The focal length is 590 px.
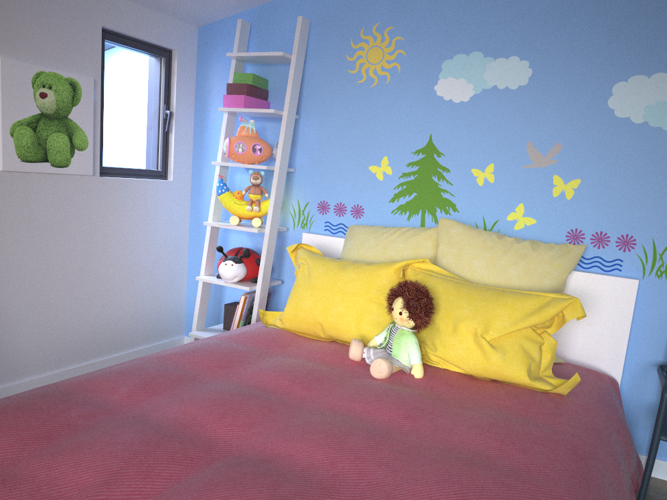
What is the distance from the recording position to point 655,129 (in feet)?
7.66

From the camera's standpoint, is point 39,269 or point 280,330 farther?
point 39,269

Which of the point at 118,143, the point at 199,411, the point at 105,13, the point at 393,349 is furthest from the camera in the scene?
the point at 118,143

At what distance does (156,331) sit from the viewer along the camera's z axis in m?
3.35

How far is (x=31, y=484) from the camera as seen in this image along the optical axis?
1.17 m

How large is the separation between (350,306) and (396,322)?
27 cm

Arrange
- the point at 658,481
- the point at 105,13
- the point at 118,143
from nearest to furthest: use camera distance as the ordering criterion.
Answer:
the point at 658,481
the point at 105,13
the point at 118,143

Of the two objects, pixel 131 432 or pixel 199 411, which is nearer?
pixel 131 432

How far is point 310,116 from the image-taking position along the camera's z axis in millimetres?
3058

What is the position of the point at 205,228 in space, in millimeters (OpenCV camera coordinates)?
(-735, -122, 3432)

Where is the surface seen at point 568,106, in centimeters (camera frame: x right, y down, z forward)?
(97, -59, 248)

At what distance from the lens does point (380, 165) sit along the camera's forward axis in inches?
114

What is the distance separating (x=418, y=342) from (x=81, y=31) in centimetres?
204

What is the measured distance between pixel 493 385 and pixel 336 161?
147 cm

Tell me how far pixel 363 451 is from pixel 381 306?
895mm

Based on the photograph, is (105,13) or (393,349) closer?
(393,349)

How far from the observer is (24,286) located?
2.60 m

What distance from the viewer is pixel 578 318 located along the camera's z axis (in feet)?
6.56

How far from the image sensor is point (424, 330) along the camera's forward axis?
6.97ft

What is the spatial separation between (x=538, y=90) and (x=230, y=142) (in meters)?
1.44

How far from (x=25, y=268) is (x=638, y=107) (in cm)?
263

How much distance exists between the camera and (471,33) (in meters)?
2.65

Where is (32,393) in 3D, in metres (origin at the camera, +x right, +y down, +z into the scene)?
(-0.82, 0.39, 1.60)
